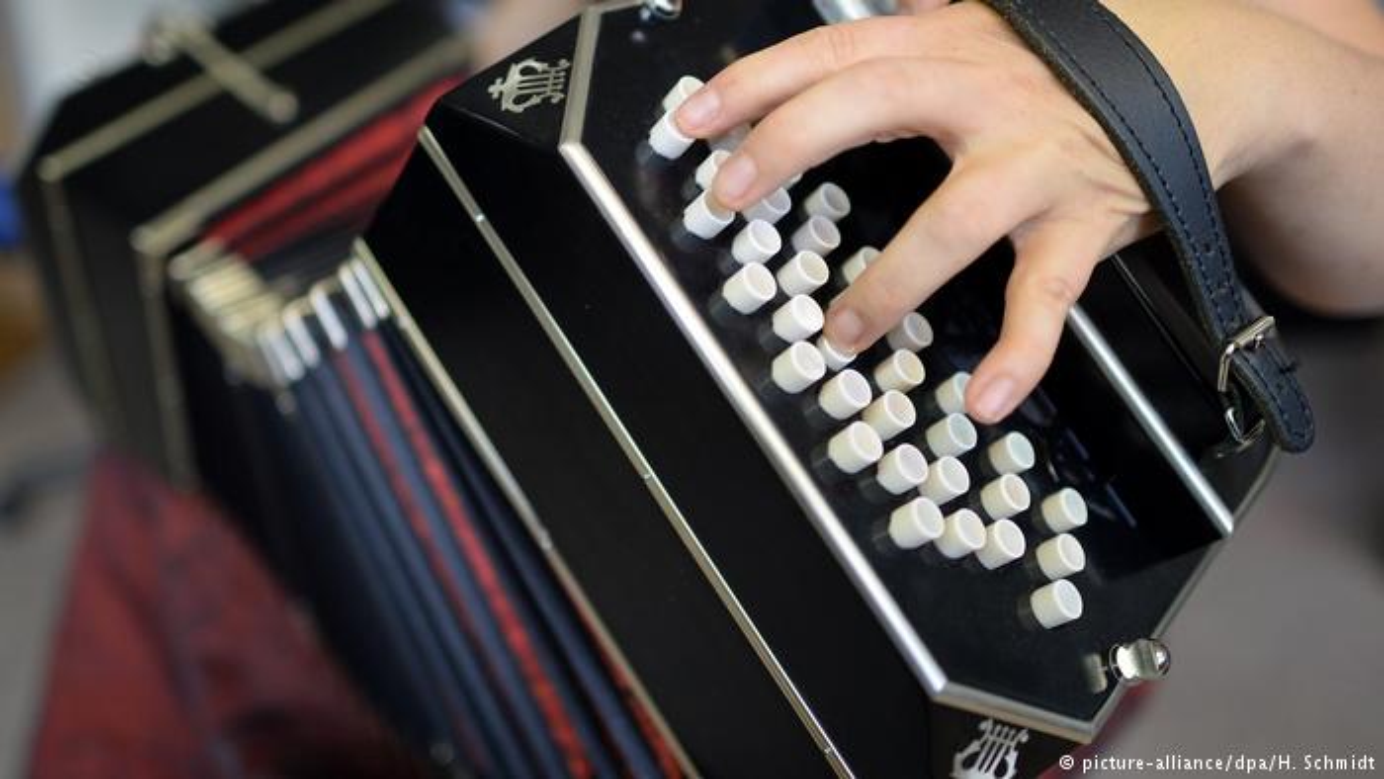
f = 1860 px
(1) Looking at this photo, what's the depth of the strap buckle located at <1222, 376>?
Solution: That's 51.0 centimetres.
(2) Give me the depth of point <220, 303>.
Solution: It's 70.2 centimetres away.
(3) Quick one: depth of point <1195, 101>?
Solution: I'd say 50.7 centimetres.
(4) Depth estimate for point <718, 532>, please.
Solution: Point <718, 532> sits about 49.6 centimetres away.
(5) Please tell me the depth of point <1074, 50> as seen from the camera.
Solution: Somewhere near 49.2 centimetres.
(6) How far off is point <1195, 101> from point <220, 303>?
Solution: 37.4 centimetres or so.
